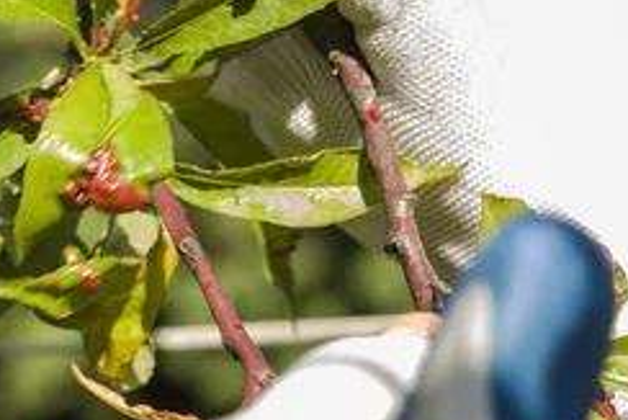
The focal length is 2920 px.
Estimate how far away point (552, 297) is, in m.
0.49
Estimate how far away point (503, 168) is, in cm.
74.4
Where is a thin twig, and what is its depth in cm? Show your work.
Position in the image: (379, 155)
Endpoints: (328, 11), (436, 310)
Span in the image = sqrt((436 - 328)^2 + (310 - 11)^2) = 318 px
Physical span: about 7.3 cm
Depth = focal length * physical span / span in the image = 2920 * 7.3 / 318 = 67.0 cm
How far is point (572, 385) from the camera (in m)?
0.49
